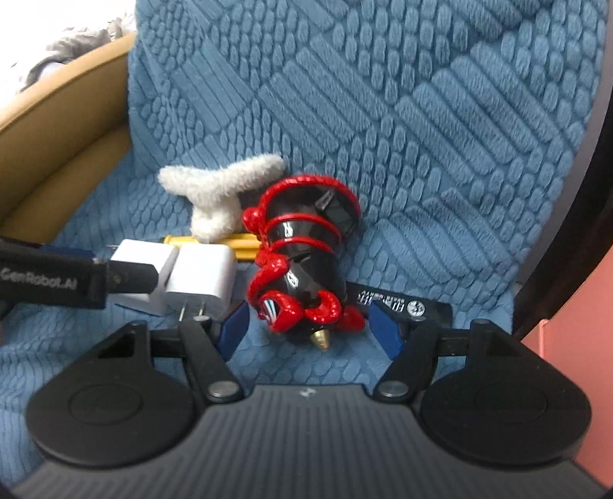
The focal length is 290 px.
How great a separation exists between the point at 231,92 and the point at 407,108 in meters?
0.124

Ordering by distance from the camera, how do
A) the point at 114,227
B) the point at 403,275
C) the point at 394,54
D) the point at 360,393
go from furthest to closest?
1. the point at 114,227
2. the point at 403,275
3. the point at 394,54
4. the point at 360,393

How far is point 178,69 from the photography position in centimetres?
18.1

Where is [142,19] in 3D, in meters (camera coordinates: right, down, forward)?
(-0.144, -0.196, 0.158)

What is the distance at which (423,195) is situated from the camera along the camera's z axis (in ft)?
0.518

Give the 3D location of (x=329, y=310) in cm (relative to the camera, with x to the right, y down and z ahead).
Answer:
(1.1, 3.0, 13.8)

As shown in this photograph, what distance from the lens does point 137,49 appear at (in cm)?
17.9

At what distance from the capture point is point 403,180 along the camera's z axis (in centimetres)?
16.0

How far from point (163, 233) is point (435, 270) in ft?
0.738

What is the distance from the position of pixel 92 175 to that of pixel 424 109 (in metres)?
0.289

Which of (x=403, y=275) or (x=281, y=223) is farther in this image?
(x=403, y=275)

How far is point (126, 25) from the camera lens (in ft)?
1.454

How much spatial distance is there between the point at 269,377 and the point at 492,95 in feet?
0.641

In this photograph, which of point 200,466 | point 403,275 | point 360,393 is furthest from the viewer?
point 403,275

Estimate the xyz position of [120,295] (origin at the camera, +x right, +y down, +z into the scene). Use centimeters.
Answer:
(-13.3, 3.4, 17.3)

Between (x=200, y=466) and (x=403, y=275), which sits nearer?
(x=200, y=466)

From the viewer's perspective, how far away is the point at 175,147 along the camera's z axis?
9.09 inches

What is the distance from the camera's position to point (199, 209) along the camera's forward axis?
21.2 centimetres

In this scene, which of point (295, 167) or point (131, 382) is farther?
point (295, 167)

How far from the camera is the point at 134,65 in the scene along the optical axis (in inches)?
7.32

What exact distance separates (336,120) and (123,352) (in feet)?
0.519

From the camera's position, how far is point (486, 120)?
0.370 feet
